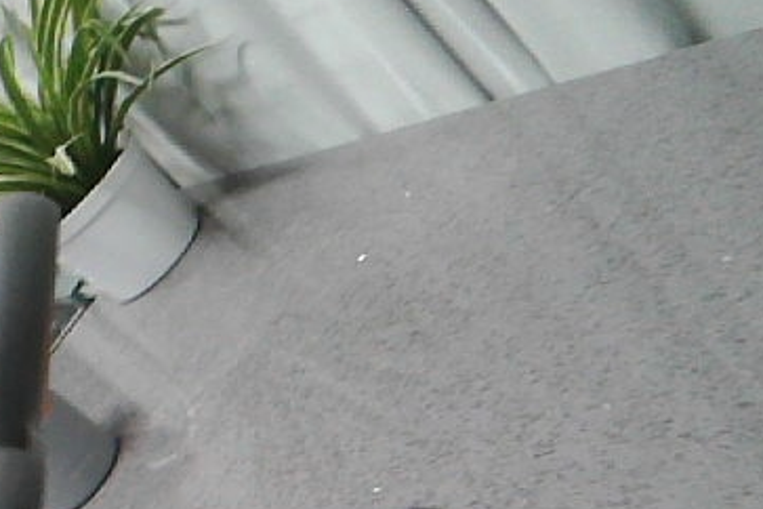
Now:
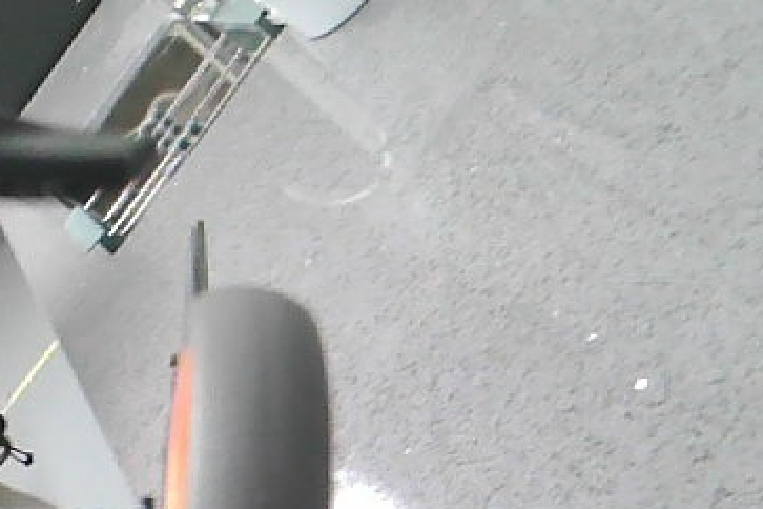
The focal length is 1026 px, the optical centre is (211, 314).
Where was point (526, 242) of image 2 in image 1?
[315, 433]
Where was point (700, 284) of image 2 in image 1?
[450, 441]
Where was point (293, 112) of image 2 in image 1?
[106, 364]
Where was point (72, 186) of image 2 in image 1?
moved
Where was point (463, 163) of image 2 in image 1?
[259, 382]
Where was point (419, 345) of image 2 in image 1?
out of view
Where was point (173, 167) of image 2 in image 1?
out of view
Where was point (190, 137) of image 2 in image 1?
hidden
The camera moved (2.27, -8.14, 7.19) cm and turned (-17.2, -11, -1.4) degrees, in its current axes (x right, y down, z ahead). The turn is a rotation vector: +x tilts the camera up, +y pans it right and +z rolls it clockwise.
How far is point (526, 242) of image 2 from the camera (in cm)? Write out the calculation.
Match in image 1: (315, 433)
Lens distortion: small
Corrected for the turn = (315, 433) rotated by (17.2, 11, 1.4) degrees = (525, 125)
Parallax in y = 125 - 242 = -117 px
Pixels from centre = 125 - 314 = -189 px
Depth = (focal length * move down - pixels from centre * move ahead) / parallax = (1026 * (-8.14) - (-189) * 7.19) / (-117) = (-8351.64 - (-1358.91)) / (-117) = -6992.73 / (-117) = 59.8 cm
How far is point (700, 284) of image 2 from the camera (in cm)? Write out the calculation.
Match in image 1: (450, 441)
Lens distortion: small
Corrected for the turn = (450, 441) rotated by (17.2, 11, 1.4) degrees = (675, 136)
Parallax in y = 136 - 284 = -148 px
Pixels from centre = 136 - 314 = -178 px
Depth = (focal length * move down - pixels from centre * move ahead) / parallax = (1026 * (-8.14) - (-178) * 7.19) / (-148) = (-8351.64 - (-1279.82)) / (-148) = -7071.82 / (-148) = 47.8 cm
